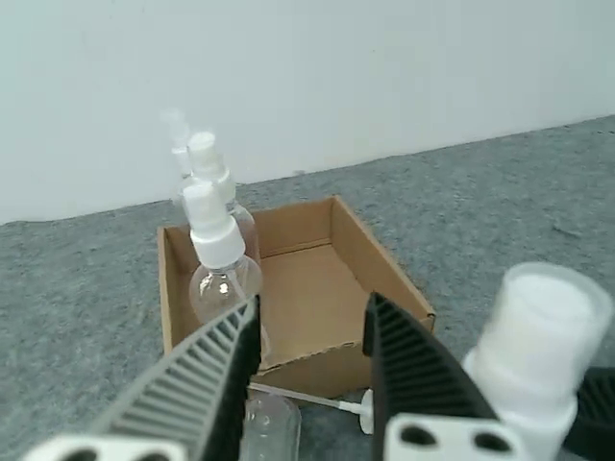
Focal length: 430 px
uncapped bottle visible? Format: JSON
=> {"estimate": true}
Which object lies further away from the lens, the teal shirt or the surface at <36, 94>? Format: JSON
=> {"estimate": null}
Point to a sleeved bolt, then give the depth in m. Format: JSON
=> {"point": null, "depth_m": null}
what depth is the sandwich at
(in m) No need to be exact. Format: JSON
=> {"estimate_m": null}
